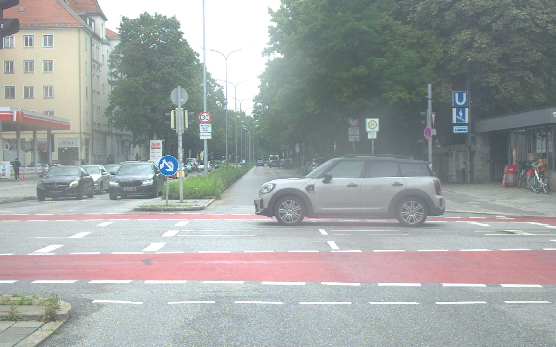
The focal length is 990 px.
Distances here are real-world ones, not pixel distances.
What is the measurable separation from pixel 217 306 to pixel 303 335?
5.64ft

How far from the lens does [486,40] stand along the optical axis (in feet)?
149

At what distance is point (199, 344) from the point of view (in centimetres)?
812

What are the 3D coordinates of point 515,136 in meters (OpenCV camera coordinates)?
(11.27, -1.60, 46.83)

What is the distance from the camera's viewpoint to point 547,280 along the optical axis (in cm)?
1241

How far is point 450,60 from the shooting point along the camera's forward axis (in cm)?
4790

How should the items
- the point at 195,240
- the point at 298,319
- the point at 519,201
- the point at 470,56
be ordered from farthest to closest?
1. the point at 470,56
2. the point at 519,201
3. the point at 195,240
4. the point at 298,319

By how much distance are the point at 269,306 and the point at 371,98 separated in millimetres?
37213

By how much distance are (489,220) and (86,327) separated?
17.5 meters

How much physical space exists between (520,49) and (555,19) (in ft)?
6.83

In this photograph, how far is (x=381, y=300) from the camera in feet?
34.8

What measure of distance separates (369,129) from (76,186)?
19.4 meters

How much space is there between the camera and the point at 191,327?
8.95 m

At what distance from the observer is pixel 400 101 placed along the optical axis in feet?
166

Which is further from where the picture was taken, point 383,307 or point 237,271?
point 237,271

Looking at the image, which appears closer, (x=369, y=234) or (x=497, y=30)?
(x=369, y=234)

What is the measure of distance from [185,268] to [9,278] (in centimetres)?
242

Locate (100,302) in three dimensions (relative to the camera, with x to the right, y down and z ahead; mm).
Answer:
(-1834, 1376, 10347)

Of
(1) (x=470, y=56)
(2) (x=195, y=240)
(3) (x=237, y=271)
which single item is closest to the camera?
(3) (x=237, y=271)

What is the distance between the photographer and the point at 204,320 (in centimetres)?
923

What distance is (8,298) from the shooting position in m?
10.1

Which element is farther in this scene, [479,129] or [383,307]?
[479,129]

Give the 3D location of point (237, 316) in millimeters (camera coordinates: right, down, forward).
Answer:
(-378, 1409, 9591)
